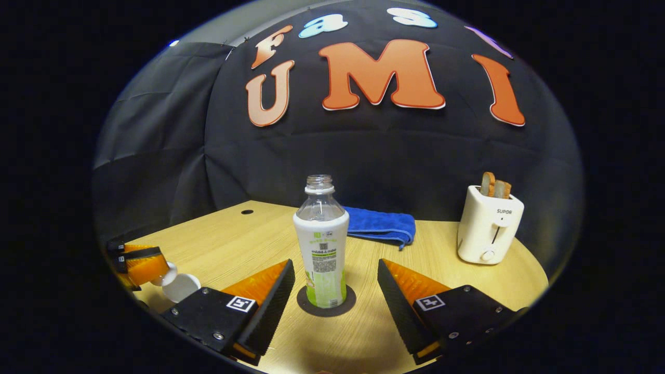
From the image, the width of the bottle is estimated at 5 centimeters.
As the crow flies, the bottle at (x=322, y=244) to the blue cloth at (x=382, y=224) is 29 centimeters.
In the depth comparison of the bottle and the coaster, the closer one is the bottle.
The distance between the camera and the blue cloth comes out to 40 centimeters.
